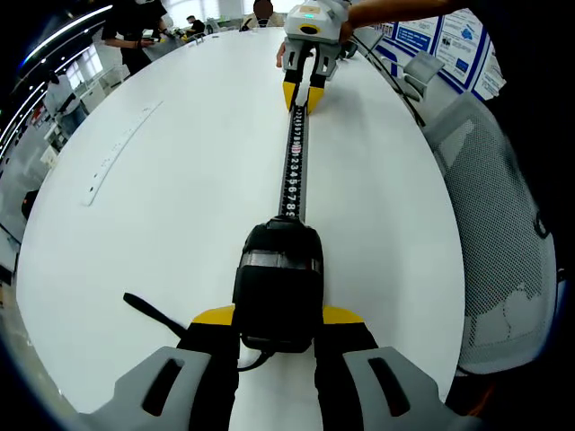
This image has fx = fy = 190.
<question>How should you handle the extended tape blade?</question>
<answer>Keep it straight and let it retract slowly.</answer>
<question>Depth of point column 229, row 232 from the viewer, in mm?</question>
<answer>Depth: 186 mm.</answer>
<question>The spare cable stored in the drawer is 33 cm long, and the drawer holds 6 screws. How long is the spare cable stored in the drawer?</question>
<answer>33 cm</answer>
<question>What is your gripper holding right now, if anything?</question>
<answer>My gripper is holding the black case of a tape measure.</answer>
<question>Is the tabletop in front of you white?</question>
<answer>Yes, it is white.</answer>
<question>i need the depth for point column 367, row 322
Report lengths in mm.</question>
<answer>Around 149 mm.</answer>
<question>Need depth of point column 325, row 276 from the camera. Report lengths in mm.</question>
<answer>The depth is 169 mm.</answer>
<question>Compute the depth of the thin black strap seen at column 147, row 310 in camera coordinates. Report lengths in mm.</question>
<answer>Around 142 mm.</answer>
